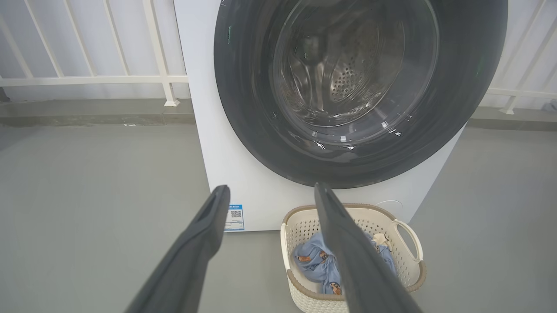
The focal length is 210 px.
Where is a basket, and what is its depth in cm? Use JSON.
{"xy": [376, 221], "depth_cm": 54.8}
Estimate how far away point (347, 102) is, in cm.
47.0
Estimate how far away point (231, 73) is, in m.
0.341
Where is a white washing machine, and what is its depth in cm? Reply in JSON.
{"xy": [339, 84], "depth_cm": 44.5}
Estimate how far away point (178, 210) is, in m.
0.673
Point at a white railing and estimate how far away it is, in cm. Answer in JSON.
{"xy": [163, 78], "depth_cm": 110.5}
